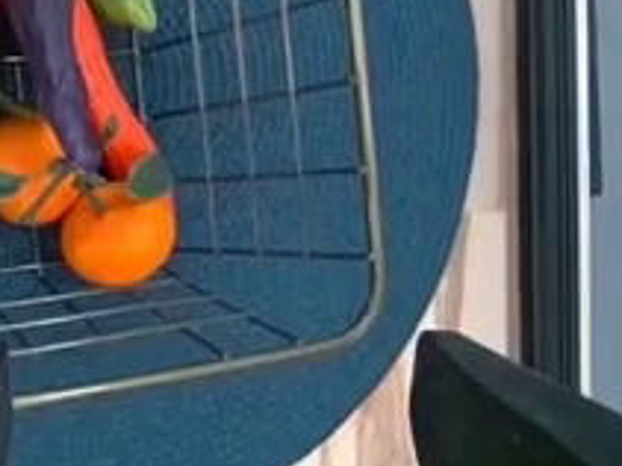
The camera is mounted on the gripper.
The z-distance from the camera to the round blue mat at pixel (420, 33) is 47.1cm.
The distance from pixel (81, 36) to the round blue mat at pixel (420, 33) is 17.8cm.
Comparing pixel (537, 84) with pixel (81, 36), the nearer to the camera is pixel (81, 36).
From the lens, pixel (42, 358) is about 38.4cm away.
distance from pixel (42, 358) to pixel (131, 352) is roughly 3.9cm
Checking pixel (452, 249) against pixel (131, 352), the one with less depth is pixel (131, 352).
